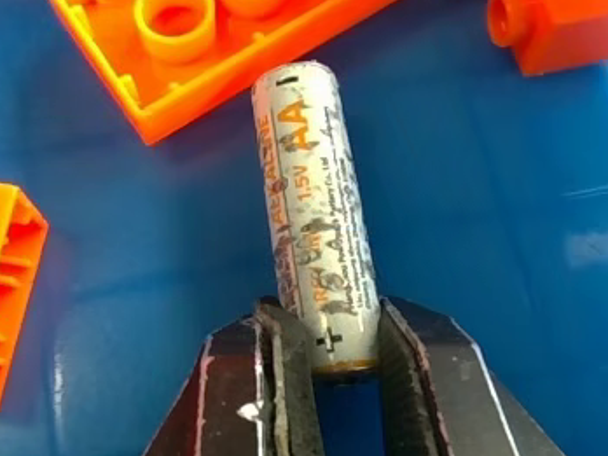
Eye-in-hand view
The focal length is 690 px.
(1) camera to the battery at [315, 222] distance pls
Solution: Maybe 0.096 metres.
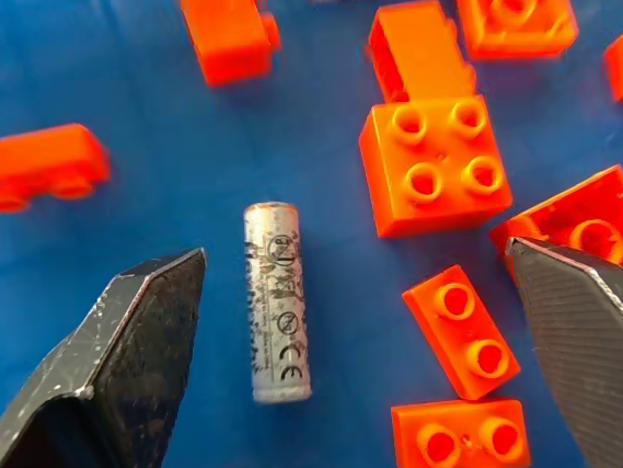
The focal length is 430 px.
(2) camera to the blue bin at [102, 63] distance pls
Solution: Maybe 0.129 metres.
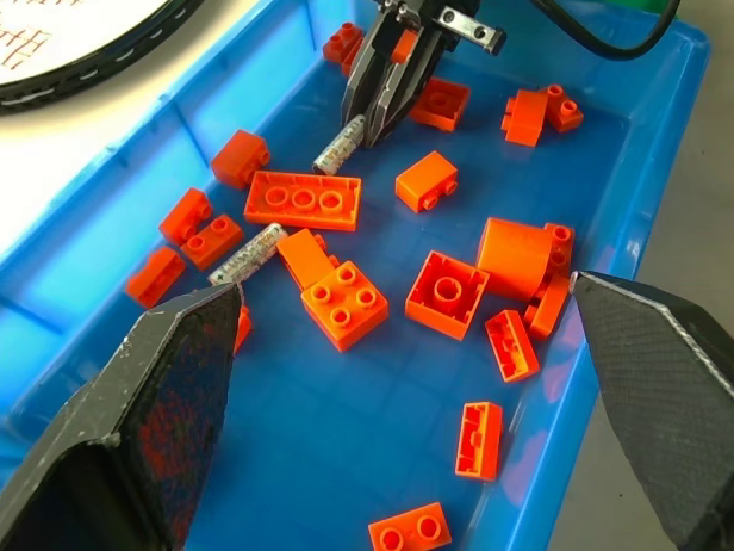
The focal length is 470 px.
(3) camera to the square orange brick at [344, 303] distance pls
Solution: Maybe 0.216 metres.
